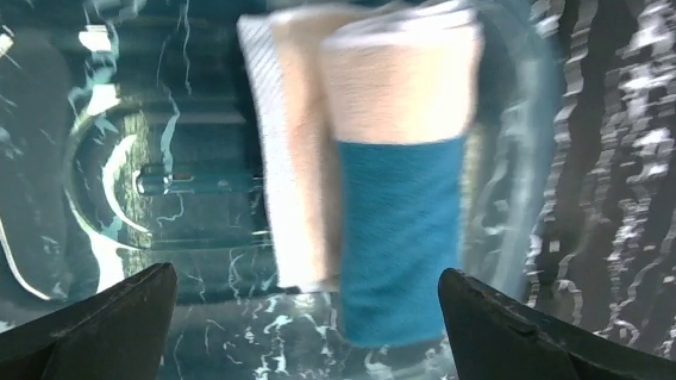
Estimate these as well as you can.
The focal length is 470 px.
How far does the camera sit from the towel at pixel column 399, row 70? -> It's 22.2 centimetres away.
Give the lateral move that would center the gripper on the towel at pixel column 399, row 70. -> My estimate is 4.3 centimetres to the right.
